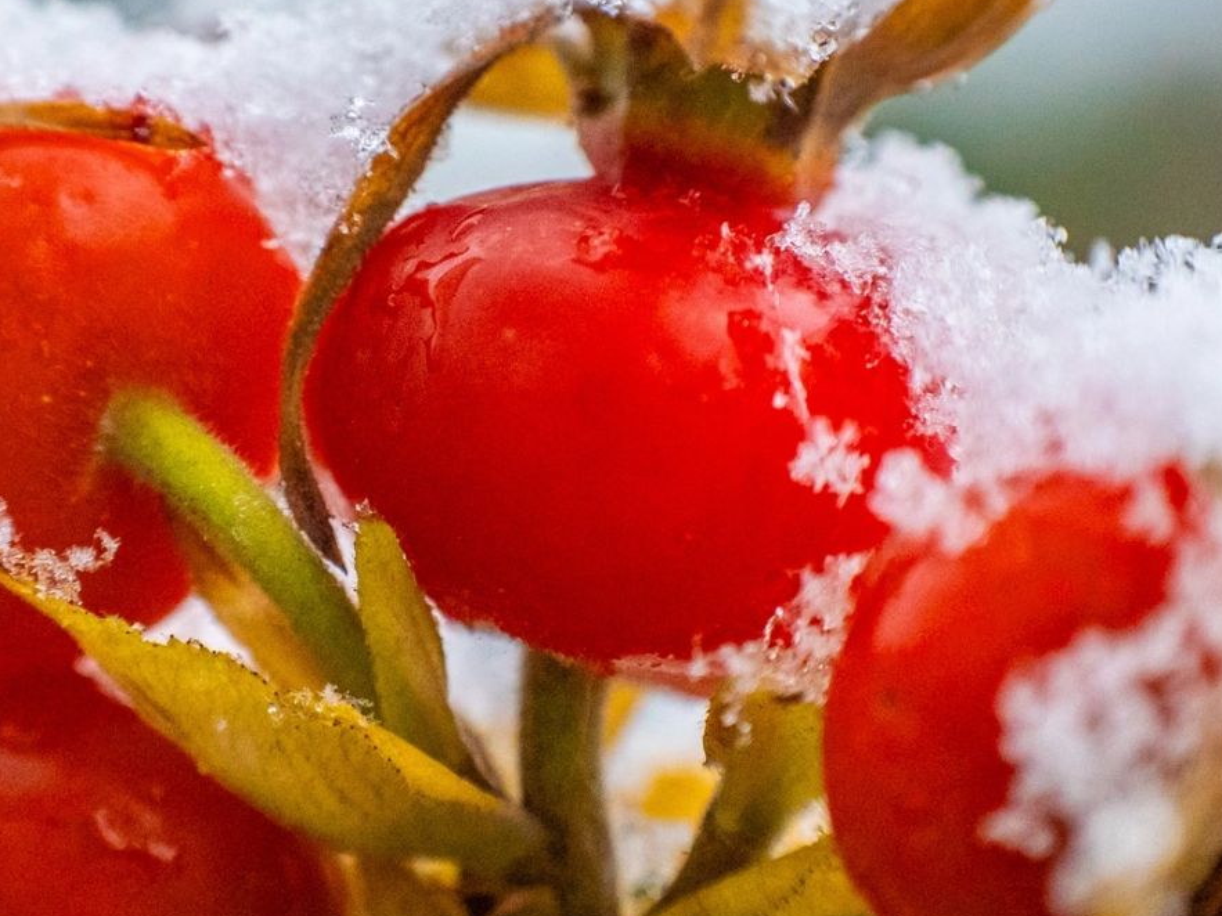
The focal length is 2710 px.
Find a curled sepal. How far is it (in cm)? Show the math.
Pixel: (352, 249)
Opposite edges: (288, 504), (522, 21)
Size in the image = sqrt((522 - 288)**2 + (504 - 21)**2) = 537 px
Physical size ~ 1.5 cm
Depth = focal length * physical size / size in the image = 2710 * 1.5 / 537 = 7.6 cm
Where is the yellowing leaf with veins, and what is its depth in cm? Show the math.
Pixel: (302, 749)
Opposite edges: (4, 579), (525, 861)
Size in the image = sqrt((525 - 4)**2 + (861 - 579)**2) = 592 px
Physical size ~ 1.6 cm
Depth = focal length * physical size / size in the image = 2710 * 1.6 / 592 = 7.3 cm
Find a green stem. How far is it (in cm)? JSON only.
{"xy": [570, 830], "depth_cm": 8.0}
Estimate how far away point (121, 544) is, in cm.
7.8
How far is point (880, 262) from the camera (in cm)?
7.5
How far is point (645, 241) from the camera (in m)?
0.073
